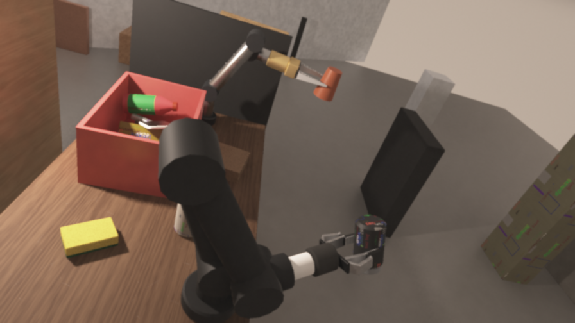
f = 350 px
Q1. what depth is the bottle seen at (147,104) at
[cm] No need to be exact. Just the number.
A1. 110

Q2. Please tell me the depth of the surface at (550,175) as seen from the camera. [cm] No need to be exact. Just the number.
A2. 197

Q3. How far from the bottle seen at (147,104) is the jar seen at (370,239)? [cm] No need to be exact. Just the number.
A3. 79

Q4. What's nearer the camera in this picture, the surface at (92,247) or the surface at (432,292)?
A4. surface at (92,247)

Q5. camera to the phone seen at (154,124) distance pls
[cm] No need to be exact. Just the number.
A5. 99

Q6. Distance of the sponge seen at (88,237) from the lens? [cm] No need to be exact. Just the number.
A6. 76

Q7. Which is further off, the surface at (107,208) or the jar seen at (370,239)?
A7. surface at (107,208)

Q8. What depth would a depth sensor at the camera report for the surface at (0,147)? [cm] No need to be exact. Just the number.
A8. 113

